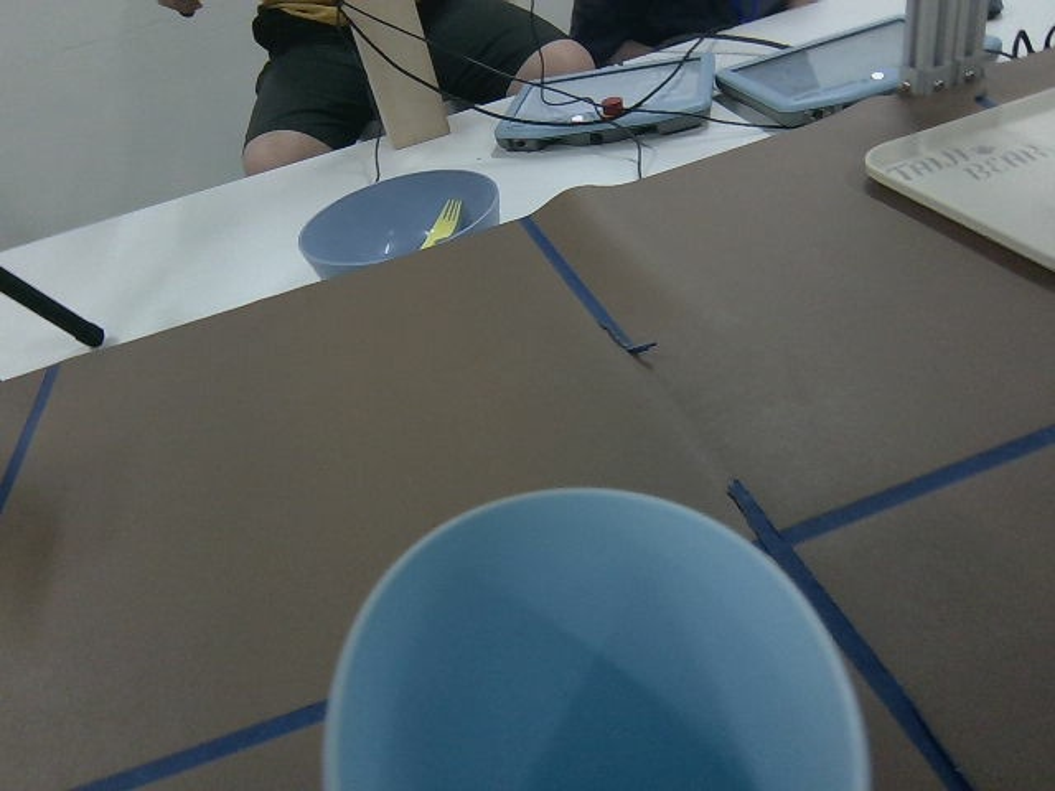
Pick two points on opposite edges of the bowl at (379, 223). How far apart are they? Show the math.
Real size ≈ 19.6 cm
Edge pixels: (300, 248), (494, 184)
Size in pixels = √((494 - 300)² + (248 - 184)²) = 204 px
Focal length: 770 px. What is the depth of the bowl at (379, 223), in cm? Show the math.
Depth = focal length × real size / size in pixels = 770 × 19.6 / 204 = 74.0 cm
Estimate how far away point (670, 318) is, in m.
0.492
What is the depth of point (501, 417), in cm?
44.8
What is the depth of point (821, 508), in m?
0.350
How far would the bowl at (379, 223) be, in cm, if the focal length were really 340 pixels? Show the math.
Depth = focal length × real size / size in pixels = 340 × 19.6 / 204 = 32.7 cm
